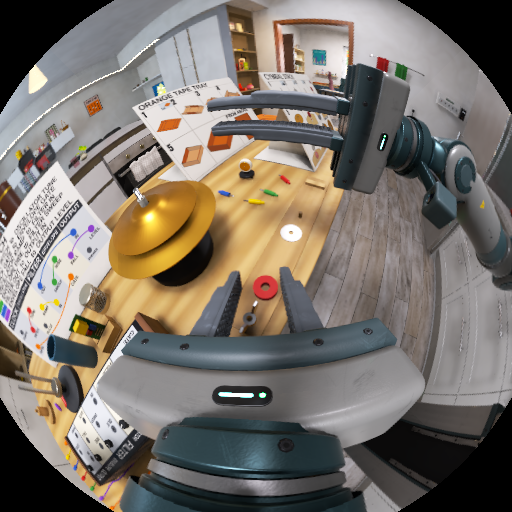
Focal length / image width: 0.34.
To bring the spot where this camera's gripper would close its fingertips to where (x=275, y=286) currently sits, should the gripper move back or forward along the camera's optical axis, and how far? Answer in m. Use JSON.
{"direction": "forward", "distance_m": 0.042}

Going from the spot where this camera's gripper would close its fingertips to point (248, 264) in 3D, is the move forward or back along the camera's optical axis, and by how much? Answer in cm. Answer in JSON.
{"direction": "forward", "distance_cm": 8.6}

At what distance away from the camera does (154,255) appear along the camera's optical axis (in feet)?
0.64

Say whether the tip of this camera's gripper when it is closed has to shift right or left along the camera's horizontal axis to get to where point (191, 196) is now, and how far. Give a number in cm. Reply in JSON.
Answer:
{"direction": "left", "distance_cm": 9.5}

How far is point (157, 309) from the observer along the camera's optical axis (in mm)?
260

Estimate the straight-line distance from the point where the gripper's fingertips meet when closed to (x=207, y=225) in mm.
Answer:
94

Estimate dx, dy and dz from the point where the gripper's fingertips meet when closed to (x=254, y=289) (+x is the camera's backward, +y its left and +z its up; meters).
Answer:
(-0.043, 0.007, -0.022)

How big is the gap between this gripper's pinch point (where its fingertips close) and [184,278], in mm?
137

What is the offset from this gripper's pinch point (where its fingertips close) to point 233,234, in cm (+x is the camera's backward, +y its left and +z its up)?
(-12.3, 4.8, 6.7)

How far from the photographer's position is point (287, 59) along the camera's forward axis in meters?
1.62

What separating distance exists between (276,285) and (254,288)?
3.2cm

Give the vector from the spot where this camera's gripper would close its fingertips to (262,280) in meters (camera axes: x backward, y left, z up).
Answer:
(-0.049, -0.004, -0.009)

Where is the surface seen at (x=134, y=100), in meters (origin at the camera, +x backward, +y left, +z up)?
(-2.696, 3.428, 4.387)

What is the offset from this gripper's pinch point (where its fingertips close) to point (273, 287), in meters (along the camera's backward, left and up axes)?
(-0.042, -0.020, -0.019)

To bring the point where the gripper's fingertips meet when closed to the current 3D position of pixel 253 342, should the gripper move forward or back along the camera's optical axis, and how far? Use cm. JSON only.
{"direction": "back", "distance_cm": 13.7}

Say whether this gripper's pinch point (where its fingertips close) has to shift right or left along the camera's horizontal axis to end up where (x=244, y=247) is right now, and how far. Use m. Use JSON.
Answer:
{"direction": "left", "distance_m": 0.026}

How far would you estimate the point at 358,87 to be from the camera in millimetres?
72

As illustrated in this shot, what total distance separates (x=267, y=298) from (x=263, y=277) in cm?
3.3

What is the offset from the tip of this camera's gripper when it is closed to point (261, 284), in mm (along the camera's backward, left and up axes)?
(-47, -3, -15)

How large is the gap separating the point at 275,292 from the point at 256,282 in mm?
32
